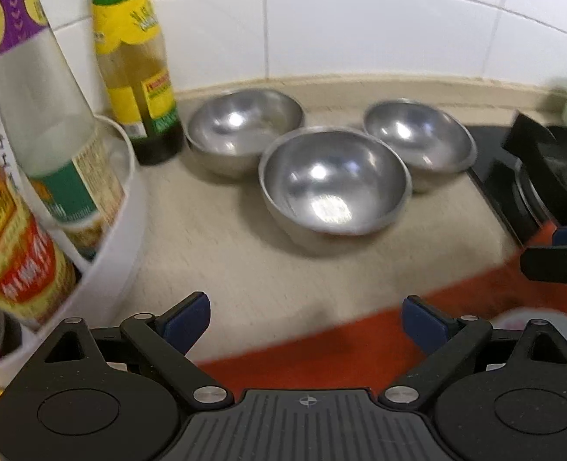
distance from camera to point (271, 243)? 26.0 centimetres
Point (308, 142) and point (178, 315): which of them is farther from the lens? point (308, 142)
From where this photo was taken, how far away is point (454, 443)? 4.1 centimetres
